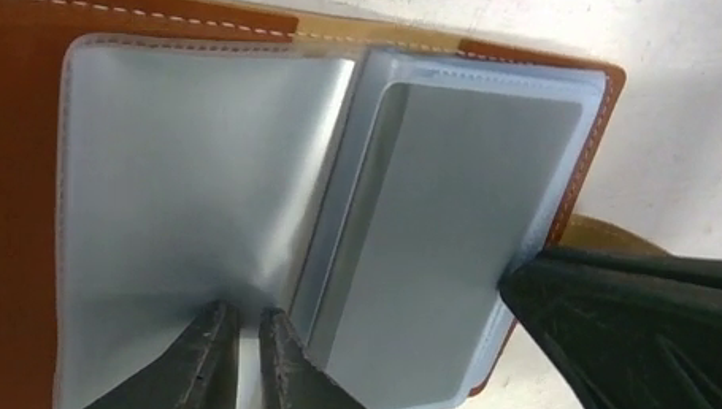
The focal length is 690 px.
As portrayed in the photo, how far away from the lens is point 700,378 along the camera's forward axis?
5.89 inches

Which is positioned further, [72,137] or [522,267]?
[522,267]

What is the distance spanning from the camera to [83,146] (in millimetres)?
114

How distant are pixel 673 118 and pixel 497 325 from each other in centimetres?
7.7

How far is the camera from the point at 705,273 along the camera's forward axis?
0.532ft

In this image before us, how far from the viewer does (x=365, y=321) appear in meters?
0.172

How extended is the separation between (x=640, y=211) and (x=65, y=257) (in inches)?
6.81

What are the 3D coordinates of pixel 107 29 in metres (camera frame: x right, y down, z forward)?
(-0.041, -0.028, 0.108)

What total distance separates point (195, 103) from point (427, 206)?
6.4cm

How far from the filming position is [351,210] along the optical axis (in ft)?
0.502

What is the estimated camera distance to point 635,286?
0.158 metres

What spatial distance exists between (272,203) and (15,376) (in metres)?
0.062

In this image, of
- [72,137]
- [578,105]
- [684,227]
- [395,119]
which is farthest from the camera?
[684,227]

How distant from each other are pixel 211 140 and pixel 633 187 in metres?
0.139

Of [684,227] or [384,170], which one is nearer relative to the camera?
[384,170]

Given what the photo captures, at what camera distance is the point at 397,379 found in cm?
19.0

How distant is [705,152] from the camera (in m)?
0.228

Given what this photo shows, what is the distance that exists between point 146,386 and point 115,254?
0.138 ft

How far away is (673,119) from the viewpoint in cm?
20.9

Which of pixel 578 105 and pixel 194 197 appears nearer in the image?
pixel 194 197

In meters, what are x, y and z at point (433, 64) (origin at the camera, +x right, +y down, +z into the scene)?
(0.015, -0.029, 0.147)

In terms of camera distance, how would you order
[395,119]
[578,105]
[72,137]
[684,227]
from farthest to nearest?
[684,227] > [578,105] > [395,119] > [72,137]

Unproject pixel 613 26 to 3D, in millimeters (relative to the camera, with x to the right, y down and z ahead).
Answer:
(60, -43, 176)
